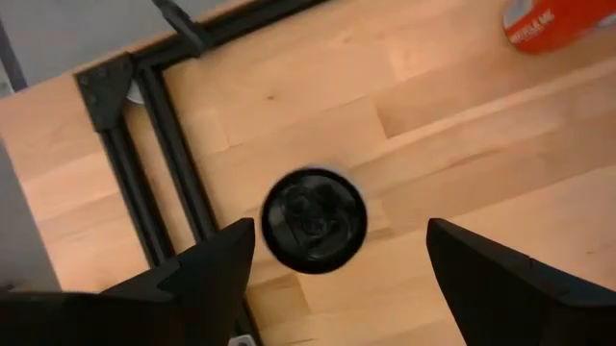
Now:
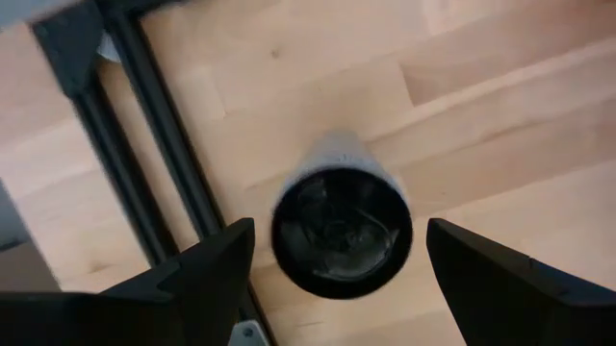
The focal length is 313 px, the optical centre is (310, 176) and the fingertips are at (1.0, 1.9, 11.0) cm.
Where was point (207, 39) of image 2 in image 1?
[216, 87]
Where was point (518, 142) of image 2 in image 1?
[479, 167]
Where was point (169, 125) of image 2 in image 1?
[181, 155]
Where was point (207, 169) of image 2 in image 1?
[211, 194]
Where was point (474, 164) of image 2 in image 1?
[443, 187]
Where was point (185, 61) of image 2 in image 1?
[197, 104]
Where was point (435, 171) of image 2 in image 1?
[409, 194]
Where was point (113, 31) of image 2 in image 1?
[140, 80]
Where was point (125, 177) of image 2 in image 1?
[139, 200]
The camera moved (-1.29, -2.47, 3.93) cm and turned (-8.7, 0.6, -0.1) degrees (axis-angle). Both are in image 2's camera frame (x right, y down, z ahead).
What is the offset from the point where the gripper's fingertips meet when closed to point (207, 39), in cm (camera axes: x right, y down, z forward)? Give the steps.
Same point in image 1: (216, 87)
Lens distortion: small
Without the rotation = (216, 87) rotated by (8.7, -0.6, 0.1) degrees = (207, 32)
Disparity in y = 32 - 39 = -7 px, too small to triangulate
Depth by eye ≈ 26.0 cm
Right of the camera ≈ -8.7 cm
Down from the camera ≈ -11.5 cm
From the fingertips = (right, down, depth) - fingertips = (-8.7, -11.5, 26.0) - (1.0, 1.9, 11.0) = (-9.7, -13.4, 15.0) cm
Between the fingers? no
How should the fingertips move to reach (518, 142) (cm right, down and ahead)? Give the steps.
Same point in image 1: (479, 167)
Lens distortion: small
Without the rotation = (479, 167) rotated by (8.7, -0.6, 0.1) degrees = (477, 119)
Disparity in x = 477 - 518 = -41 px
Pixels from centre = 477 - 310 = 167 px
Depth = (focal length · move right - pixels from centre · move ahead) / disparity = (313 · (-1.29) - 167 · 3.93) / (-41) = (-403.77 - 656.31) / (-41) = -1060.08 / (-41) = 25.9 cm
Right of the camera ≈ 17.4 cm
Down from the camera ≈ -2.8 cm
From the fingertips = (right, down, depth) - fingertips = (17.4, -2.8, 25.9) - (1.0, 1.9, 11.0) = (16.4, -4.7, 14.9) cm
Between the fingers? no
